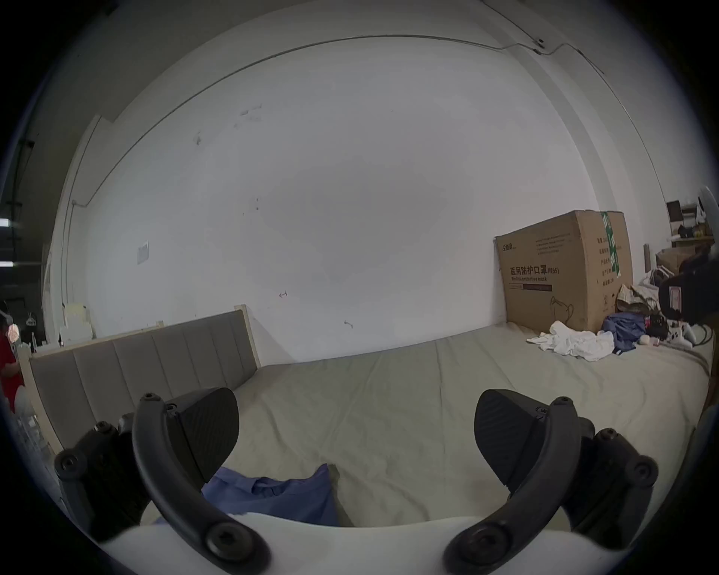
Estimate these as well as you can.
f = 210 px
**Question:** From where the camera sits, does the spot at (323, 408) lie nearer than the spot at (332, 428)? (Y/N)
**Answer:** N

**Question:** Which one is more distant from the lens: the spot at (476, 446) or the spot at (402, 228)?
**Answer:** the spot at (402, 228)

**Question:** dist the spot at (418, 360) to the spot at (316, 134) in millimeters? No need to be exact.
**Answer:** about 1407 millimeters

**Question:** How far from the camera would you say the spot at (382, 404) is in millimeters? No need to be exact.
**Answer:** about 574 millimeters

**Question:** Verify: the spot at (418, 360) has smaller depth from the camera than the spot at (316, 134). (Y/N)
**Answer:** Y

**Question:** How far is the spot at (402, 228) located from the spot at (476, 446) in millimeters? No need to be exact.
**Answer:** about 1017 millimeters

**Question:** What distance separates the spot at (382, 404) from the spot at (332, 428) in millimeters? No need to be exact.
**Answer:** about 168 millimeters

